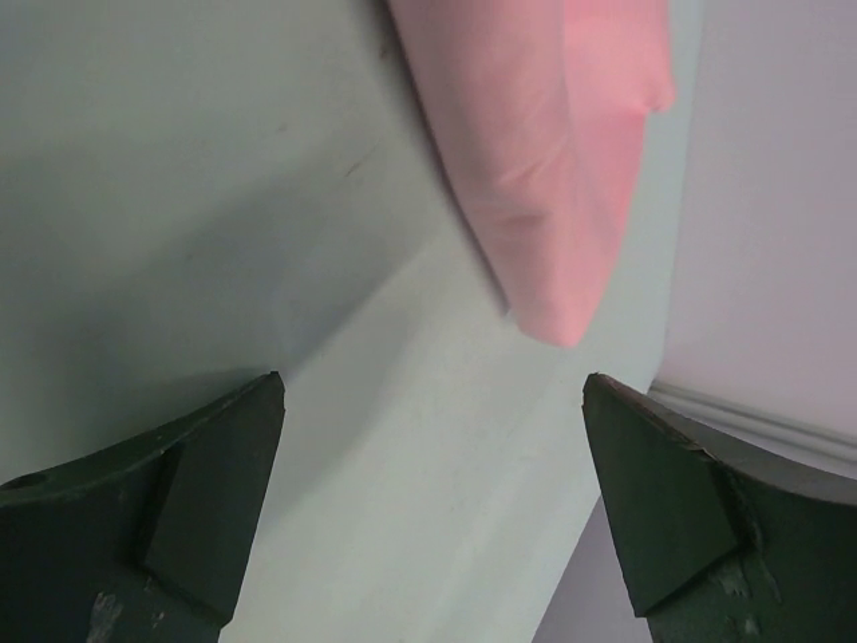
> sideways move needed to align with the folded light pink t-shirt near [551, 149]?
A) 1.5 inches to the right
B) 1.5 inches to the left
A)
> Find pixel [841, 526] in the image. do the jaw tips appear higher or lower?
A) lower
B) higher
B)
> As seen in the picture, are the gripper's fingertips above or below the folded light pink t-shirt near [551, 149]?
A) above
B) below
B)
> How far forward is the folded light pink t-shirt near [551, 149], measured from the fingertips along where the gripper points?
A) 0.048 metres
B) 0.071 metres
B)
